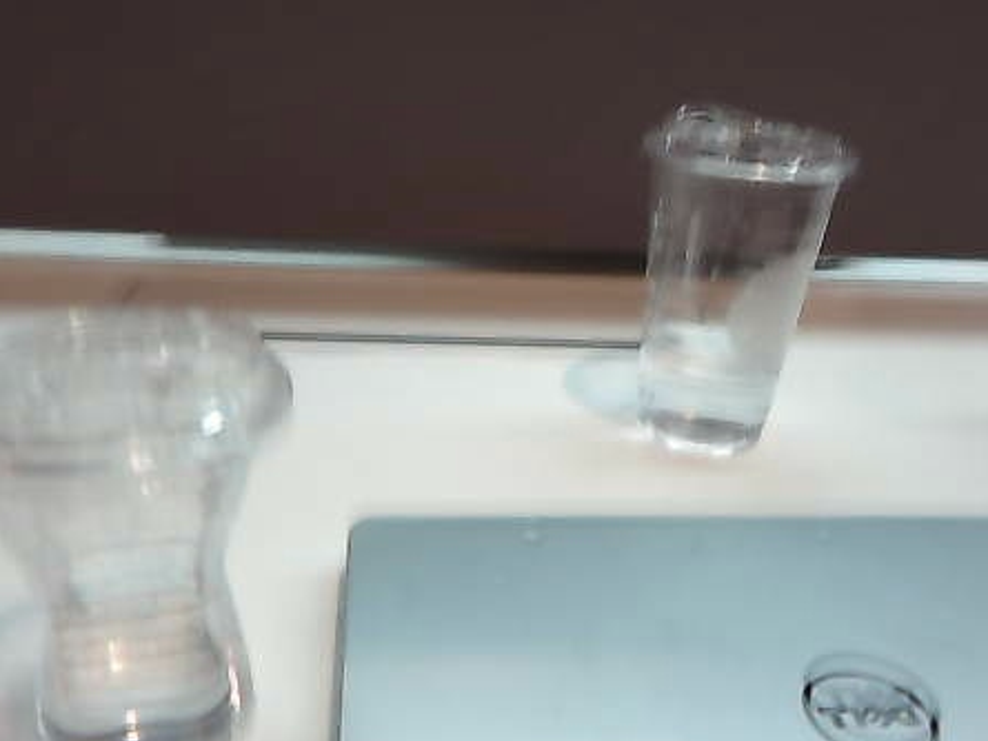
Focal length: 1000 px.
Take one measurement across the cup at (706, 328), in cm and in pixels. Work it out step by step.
True size ≈ 16.4 cm
Edges: (677, 450), (758, 118)
Size in the image = sqrt((758 - 677)^2 + (450 - 118)^2) = 342 px
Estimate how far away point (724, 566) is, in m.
0.38
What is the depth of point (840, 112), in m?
0.68
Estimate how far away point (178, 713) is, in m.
0.29
